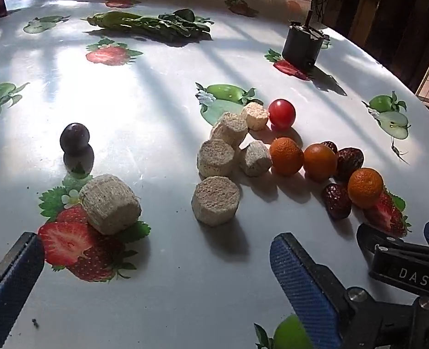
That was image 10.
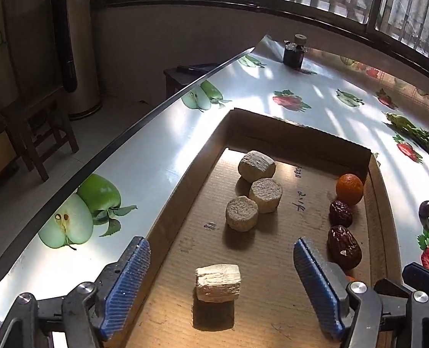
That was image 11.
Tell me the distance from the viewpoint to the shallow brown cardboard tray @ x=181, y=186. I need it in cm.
20.2

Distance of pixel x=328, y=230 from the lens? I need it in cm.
21.0

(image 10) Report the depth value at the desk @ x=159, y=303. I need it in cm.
15.0

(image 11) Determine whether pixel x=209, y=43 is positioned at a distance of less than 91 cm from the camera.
No.

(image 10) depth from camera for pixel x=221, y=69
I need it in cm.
34.5

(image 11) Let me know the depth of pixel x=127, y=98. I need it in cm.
179.7

